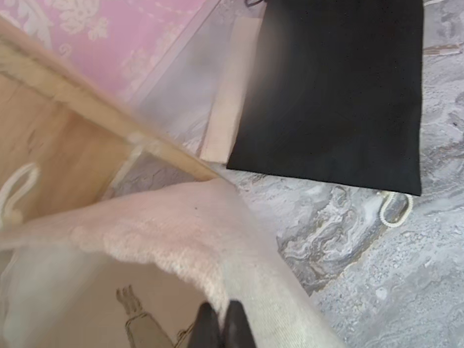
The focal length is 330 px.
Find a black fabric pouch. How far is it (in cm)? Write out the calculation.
Position in the image: (330, 121)
Opposite edges: (255, 57), (421, 82)
Apparent span = sqrt((421 - 255)^2 + (82 - 57)^2) = 168 px
True span: about 20.0 cm
Depth = focal length * true span / apparent span = 330 * 20.0 / 168 = 39.3 cm
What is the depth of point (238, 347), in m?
0.074
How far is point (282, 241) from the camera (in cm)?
38.7
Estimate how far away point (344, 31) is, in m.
0.421
